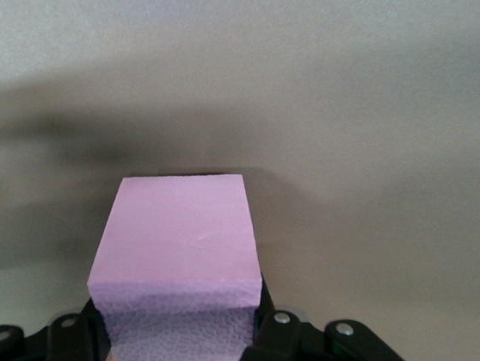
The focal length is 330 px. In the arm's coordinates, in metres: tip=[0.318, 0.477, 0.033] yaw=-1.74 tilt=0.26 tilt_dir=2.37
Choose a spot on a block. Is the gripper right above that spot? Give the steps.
Block: pixel (175, 280)
Spot straight below the gripper: (184, 284)
Error right in the image: about 0.007 m (as if seen from straight overhead; perspective puts the point's pixel left of the landing spot)
Error up in the image: about 0.038 m
Image right, in the arm's axes = (cos(yaw), sin(yaw)) = (cos(-1.74), sin(-1.74)) = (-0.168, -0.986)
Image up, in the arm's axes = (-sin(yaw), cos(yaw)) = (0.986, -0.168)
Move = error right * image right + error up * image up = 0.007 * (-0.168, -0.986) + 0.038 * (0.986, -0.168) = (0.036, -0.013) m
Target = tip + move = (0.318, 0.477) + (0.036, -0.013) = (0.354, 0.464) m
Length of the move = sqrt(0.036^2 + (-0.013)^2) = 0.038 m
Lined up (within 0.02 m)? 0.038 >= 0.02, so no
